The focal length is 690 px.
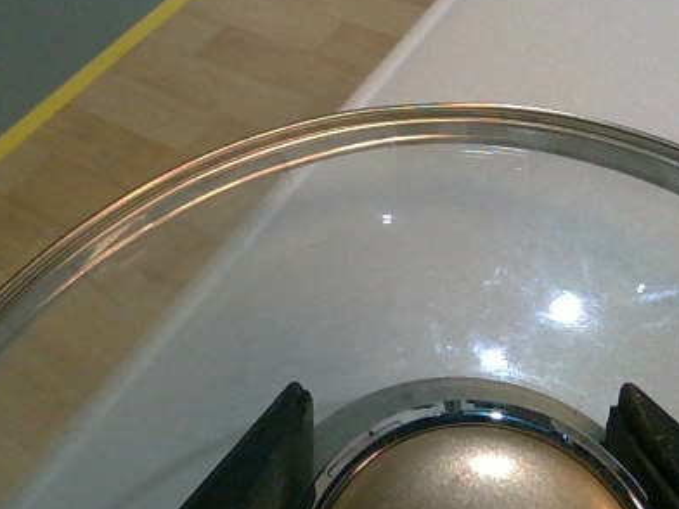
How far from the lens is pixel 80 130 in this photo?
1501 millimetres

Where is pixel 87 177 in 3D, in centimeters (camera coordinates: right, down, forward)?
(-49.8, -15.3, 141.7)

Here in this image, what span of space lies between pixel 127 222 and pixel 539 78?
0.668ft

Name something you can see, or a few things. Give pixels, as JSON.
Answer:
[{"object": "glass lid", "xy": [361, 270]}]

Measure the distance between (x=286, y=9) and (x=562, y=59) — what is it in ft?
4.887

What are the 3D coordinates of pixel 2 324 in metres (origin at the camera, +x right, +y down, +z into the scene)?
(-0.074, 0.015, 0.157)

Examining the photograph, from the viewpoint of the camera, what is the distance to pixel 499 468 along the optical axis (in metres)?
0.080

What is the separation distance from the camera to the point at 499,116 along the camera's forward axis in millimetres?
176

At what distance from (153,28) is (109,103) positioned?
0.268m

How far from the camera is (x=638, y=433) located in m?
0.084

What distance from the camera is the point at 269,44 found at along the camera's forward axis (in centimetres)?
161.1

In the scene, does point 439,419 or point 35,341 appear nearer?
point 439,419

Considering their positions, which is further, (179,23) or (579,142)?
(179,23)

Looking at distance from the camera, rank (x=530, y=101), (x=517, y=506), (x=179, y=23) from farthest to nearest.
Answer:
(x=179, y=23) > (x=530, y=101) > (x=517, y=506)

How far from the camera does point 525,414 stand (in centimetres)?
8.4

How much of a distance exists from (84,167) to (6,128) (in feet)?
0.861

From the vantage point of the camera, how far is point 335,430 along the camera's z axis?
0.284ft

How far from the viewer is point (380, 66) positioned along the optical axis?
1.047ft
